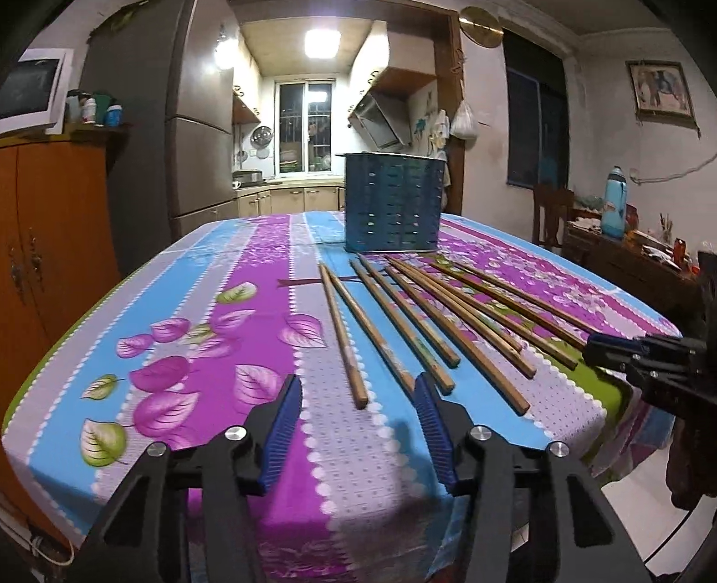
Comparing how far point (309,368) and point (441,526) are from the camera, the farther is point (309,368).
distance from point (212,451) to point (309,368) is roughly 10.5cm
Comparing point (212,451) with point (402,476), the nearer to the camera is point (212,451).
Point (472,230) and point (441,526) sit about 62.8cm from each other.
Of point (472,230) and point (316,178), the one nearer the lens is point (472,230).
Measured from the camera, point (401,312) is 23.5cm away.
